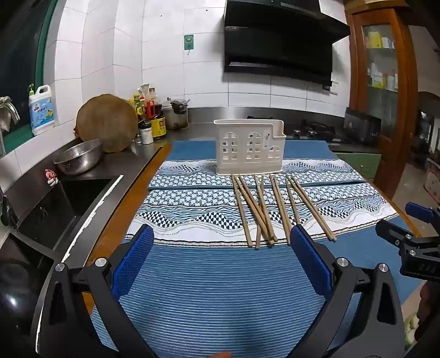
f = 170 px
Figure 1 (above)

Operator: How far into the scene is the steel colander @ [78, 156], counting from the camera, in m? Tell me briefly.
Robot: The steel colander @ [78, 156] sits 0.483 metres from the camera.
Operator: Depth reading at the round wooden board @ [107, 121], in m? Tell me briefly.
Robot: The round wooden board @ [107, 121] sits 0.652 metres from the camera.
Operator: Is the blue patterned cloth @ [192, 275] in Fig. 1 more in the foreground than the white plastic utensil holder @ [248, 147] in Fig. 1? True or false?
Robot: true
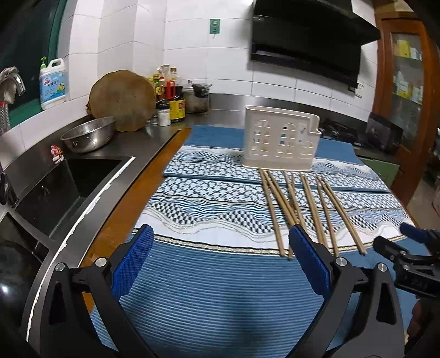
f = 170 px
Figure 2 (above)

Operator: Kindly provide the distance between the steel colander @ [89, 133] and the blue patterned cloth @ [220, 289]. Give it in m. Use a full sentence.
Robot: Measured point to point, the steel colander @ [89, 133] and the blue patterned cloth @ [220, 289] are 0.630 metres apart.
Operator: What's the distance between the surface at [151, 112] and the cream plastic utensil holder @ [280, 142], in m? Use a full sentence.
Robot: The straight-line distance between the surface at [151, 112] and the cream plastic utensil holder @ [280, 142] is 0.568 metres.
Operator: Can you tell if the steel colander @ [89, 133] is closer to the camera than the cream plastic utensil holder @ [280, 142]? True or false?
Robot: false
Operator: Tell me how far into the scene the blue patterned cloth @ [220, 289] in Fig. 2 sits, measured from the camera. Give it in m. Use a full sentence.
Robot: The blue patterned cloth @ [220, 289] in Fig. 2 appears at a camera distance of 0.173 metres.
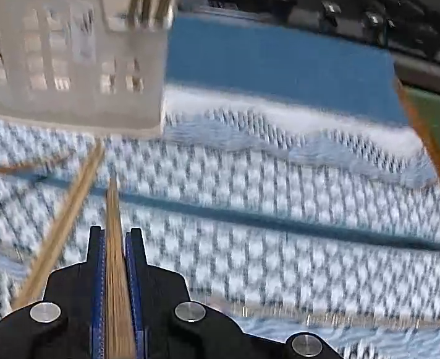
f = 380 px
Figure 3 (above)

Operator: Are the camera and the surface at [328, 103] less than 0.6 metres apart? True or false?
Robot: true
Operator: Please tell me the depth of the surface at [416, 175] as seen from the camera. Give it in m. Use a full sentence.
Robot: The camera is separated from the surface at [416, 175] by 0.362 metres.
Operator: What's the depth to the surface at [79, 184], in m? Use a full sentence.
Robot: The surface at [79, 184] has a depth from the camera of 0.278 metres.
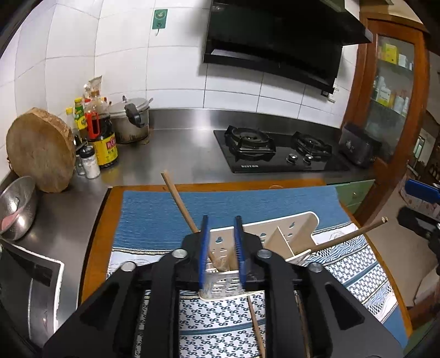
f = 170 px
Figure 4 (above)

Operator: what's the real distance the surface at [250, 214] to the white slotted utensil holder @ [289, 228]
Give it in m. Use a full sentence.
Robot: In the real scene, the surface at [250, 214] and the white slotted utensil holder @ [289, 228] are separated by 0.168 metres, point to point.
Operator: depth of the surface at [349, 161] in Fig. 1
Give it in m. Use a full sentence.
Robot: From the lens, the surface at [349, 161] in Fig. 1 is about 0.866 metres away.
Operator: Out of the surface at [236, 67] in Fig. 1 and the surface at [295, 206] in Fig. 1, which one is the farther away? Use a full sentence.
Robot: Comparing the surface at [295, 206] in Fig. 1 and the surface at [236, 67] in Fig. 1, the more distant object is the surface at [236, 67] in Fig. 1.
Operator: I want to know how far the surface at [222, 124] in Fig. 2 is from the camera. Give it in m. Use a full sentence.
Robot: The z-distance from the camera to the surface at [222, 124] in Fig. 2 is 0.812 metres.
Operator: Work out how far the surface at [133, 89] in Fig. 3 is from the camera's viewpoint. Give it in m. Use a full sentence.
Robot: The surface at [133, 89] in Fig. 3 lies at roughly 0.303 metres from the camera.
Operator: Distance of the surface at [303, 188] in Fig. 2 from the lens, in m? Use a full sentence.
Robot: In camera coordinates, the surface at [303, 188] in Fig. 2 has a depth of 0.350 metres.
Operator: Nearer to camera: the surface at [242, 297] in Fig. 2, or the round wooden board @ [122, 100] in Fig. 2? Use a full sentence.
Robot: In the comparison between the surface at [242, 297] in Fig. 2 and the round wooden board @ [122, 100] in Fig. 2, the closer to the camera is the surface at [242, 297] in Fig. 2.
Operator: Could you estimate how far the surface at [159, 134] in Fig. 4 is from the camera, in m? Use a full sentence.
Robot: The camera sees the surface at [159, 134] in Fig. 4 at a depth of 0.829 metres.
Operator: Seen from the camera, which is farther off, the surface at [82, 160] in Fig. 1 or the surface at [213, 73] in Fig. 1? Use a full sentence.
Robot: Of the surface at [82, 160] in Fig. 1 and the surface at [213, 73] in Fig. 1, the camera is farther from the surface at [213, 73] in Fig. 1.
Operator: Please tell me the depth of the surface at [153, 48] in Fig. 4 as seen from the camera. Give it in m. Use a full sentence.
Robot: The surface at [153, 48] in Fig. 4 is at a depth of 0.633 metres.
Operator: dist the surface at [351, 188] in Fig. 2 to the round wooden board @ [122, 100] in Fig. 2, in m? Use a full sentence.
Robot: The Euclidean distance from the surface at [351, 188] in Fig. 2 to the round wooden board @ [122, 100] in Fig. 2 measures 0.909 metres.
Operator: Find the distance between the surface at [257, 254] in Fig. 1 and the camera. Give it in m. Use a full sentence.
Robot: Measured from the camera, the surface at [257, 254] in Fig. 1 is 0.247 metres away.
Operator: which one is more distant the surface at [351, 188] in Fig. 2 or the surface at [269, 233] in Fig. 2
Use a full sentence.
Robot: Looking at the surface at [351, 188] in Fig. 2 and the surface at [269, 233] in Fig. 2, the one further back is the surface at [351, 188] in Fig. 2.
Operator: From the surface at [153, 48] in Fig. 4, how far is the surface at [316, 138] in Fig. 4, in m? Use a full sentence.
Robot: Going straight from the surface at [153, 48] in Fig. 4 to the surface at [316, 138] in Fig. 4 covers 1.108 metres.
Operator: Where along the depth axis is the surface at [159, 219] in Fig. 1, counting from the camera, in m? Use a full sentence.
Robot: From the lens, the surface at [159, 219] in Fig. 1 is about 0.317 metres away.
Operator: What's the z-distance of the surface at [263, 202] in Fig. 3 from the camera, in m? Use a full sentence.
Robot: The surface at [263, 202] in Fig. 3 lies at roughly 0.304 metres from the camera.
